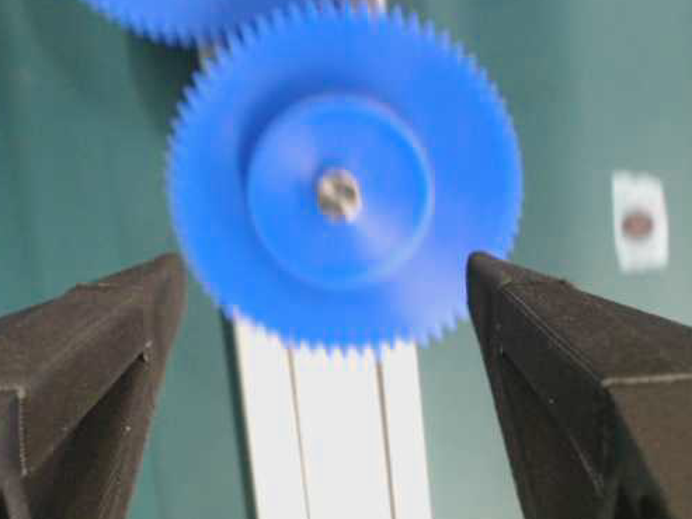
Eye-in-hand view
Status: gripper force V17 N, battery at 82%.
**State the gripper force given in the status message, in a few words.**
V17 N

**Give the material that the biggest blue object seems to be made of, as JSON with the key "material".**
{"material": "plastic"}

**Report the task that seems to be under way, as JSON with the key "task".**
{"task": "grasping or placing a gear with the gripper"}

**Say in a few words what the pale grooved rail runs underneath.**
the large toothed gear

**Taking the spot at (344, 177) as the reference, how far behind it is the surface at (657, 4) in depth? A rough figure will do.**
6 cm

**how far away is the surface at (489, 362) from the camera in this shot
A rough figure will do.**
15 cm

